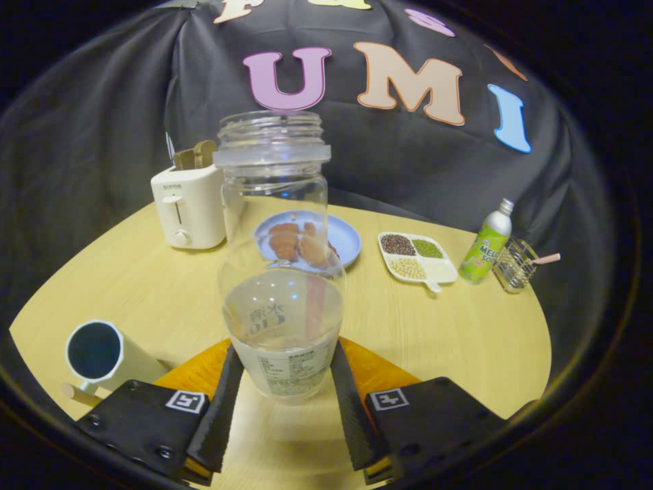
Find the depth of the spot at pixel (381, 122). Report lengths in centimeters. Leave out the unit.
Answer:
55.3
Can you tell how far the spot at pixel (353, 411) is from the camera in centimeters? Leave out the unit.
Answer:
6.6
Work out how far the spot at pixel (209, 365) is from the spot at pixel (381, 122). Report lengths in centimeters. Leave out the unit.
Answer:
71.4
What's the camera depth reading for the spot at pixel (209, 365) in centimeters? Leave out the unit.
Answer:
9.2
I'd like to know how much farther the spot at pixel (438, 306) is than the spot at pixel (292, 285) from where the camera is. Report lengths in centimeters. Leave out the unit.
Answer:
24.8
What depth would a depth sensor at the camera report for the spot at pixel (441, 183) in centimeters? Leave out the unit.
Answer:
62.5
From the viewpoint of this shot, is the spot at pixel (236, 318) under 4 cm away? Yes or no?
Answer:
no
